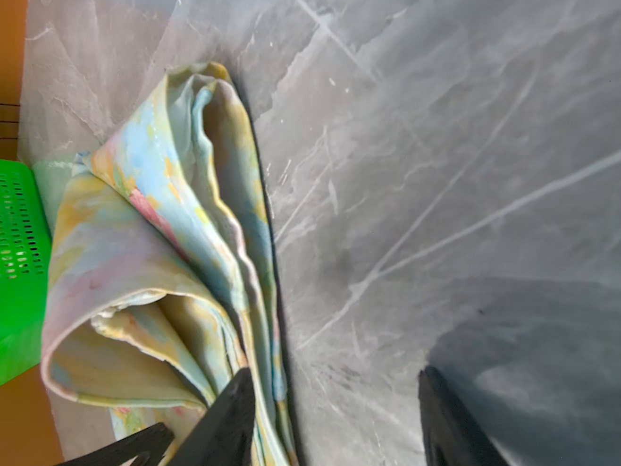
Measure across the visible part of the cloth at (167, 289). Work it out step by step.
Real size ≈ 9.3 cm
Opposite edges: (47, 306), (273, 275)
Apparent size = √((273 - 47)² + (306 - 275)²) = 228 px
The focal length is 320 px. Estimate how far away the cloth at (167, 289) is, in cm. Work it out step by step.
Depth = focal length · real size / apparent size = 320 · 9.3 / 228 = 13.1 cm
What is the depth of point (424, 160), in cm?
8.9
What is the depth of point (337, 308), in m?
0.116
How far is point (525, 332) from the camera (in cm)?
7.9
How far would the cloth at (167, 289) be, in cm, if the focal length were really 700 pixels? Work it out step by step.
Depth = focal length · real size / apparent size = 700 · 9.3 / 228 = 28.6 cm
